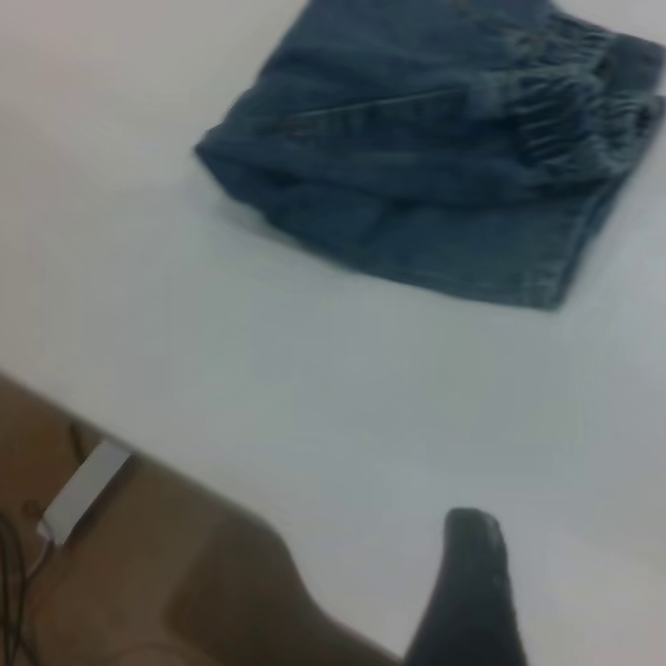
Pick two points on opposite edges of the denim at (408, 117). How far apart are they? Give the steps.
Actual span ≈ 26.0 cm
Opposite edges: (267, 62), (613, 198)
Span in pixels = √((613 - 267)² + (198 - 62)²) = 372 px
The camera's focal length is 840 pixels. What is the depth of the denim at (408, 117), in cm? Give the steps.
Depth = focal length · actual span / span in pixels = 840 · 26.0 / 372 = 58.7 cm
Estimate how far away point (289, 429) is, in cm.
47.9
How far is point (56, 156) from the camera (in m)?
0.603
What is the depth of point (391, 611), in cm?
41.9
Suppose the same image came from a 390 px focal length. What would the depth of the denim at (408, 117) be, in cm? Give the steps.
Depth = focal length · actual span / span in pixels = 390 · 26.0 / 372 = 27.3 cm
